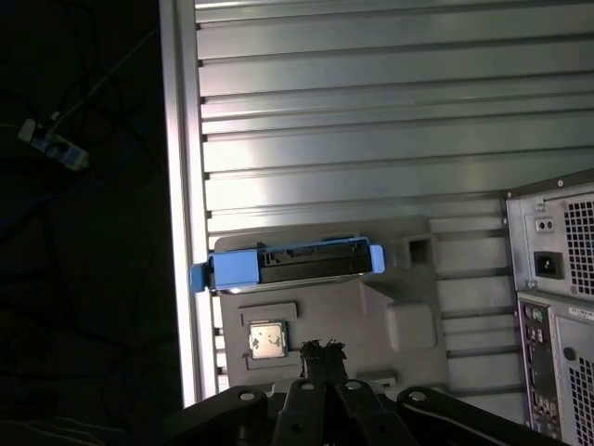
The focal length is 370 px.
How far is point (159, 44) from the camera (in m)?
1.212
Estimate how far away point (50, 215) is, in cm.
117.0
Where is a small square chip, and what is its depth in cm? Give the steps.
Position in the image: (267, 339)
Edge pixels: (248, 341), (286, 338)
Size in the image = sqrt((286 - 248)^2 + (341 - 338)^2) = 38 px
Real size ≈ 3.6 cm
Depth = focal length * real size / size in the image = 370 * 3.6 / 38 = 35.1 cm
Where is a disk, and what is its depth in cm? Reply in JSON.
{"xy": [287, 264], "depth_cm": 21.9}
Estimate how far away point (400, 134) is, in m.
0.376
